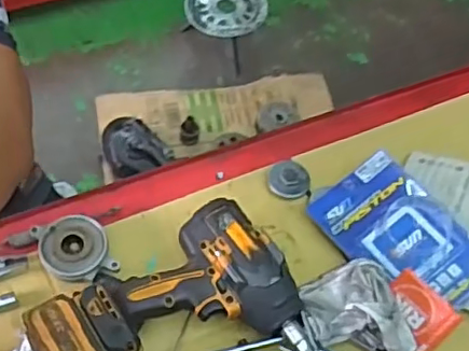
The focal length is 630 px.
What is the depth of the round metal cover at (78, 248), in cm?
71.7
